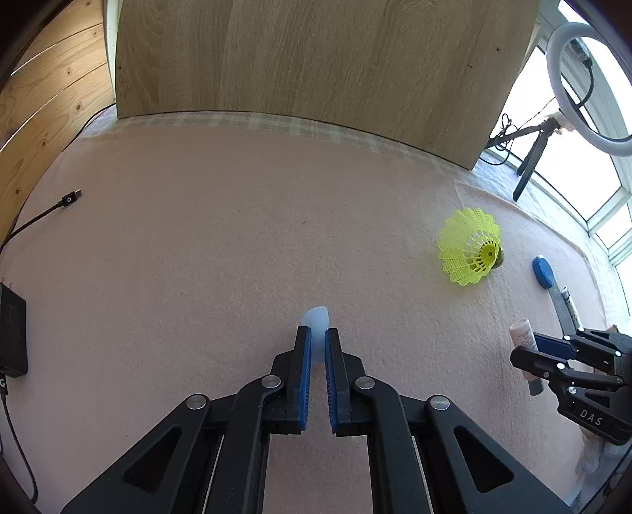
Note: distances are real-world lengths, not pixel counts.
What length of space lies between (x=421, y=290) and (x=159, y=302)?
18.3cm

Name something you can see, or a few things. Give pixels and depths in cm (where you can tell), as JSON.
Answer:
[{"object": "loose cable", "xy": [47, 212]}, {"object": "pale translucent cap", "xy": [316, 321], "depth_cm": 11.9}, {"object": "black box", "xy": [13, 332]}, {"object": "pink mat", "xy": [198, 257], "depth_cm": 14.8}]

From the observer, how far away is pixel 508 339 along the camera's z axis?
0.171m

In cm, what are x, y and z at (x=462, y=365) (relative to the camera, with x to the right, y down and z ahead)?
(11.0, 7.2, 15.0)

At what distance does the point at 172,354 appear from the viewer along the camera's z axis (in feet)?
0.382

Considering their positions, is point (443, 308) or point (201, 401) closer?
point (201, 401)

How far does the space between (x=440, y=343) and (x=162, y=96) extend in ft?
1.336

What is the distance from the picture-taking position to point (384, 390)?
7.0cm

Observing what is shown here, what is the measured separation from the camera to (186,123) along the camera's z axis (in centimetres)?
22.1

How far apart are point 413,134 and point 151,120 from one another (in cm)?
35.2

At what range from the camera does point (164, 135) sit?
0.672 feet

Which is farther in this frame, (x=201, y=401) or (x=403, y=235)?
(x=403, y=235)

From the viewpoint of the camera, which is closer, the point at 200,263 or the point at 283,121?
the point at 200,263

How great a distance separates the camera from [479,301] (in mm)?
183

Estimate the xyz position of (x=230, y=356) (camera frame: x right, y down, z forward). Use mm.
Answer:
(-49, 49, 125)

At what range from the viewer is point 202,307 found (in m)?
0.134

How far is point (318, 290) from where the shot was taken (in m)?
0.156

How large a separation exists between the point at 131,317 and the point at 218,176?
0.133 metres
